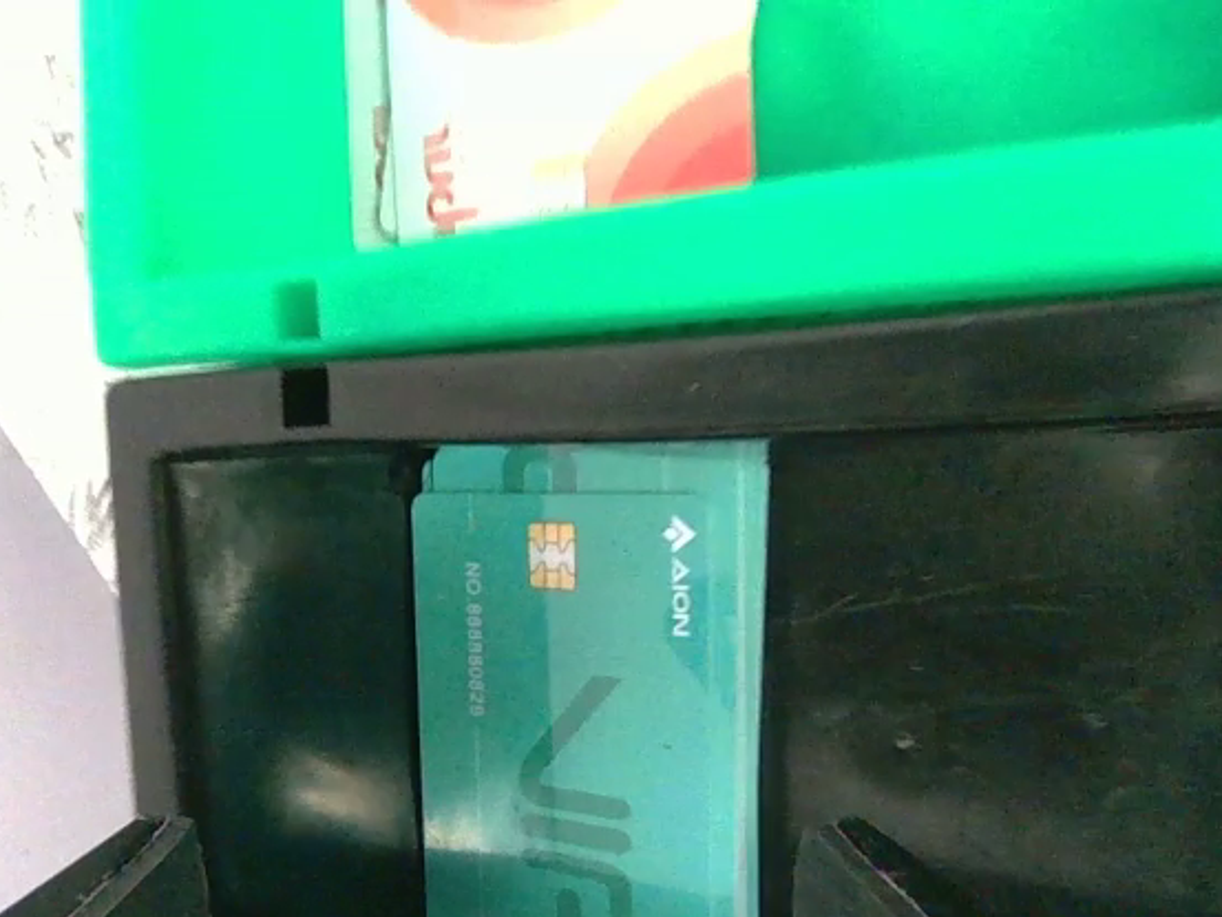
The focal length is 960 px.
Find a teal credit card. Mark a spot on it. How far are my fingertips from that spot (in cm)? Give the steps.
Where the fingertips would meet: at (504, 873), depth ≈ 9.5 cm
Teal credit card: at (575, 705), depth ≈ 15.6 cm
Forward = object depth - fingertip depth = 15.6 - 9.5 = 6.1 cm
Right of the fingertips ≈ 1.3 cm
Down from the fingertips ≈ -0.5 cm
Total distance = √(forward² + right² + down²) = √(6.1² + 1.3² + (-0.5)²) = 6.3 cm
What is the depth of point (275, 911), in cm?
13.5
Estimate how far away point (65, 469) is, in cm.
24.9
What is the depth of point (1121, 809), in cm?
13.7
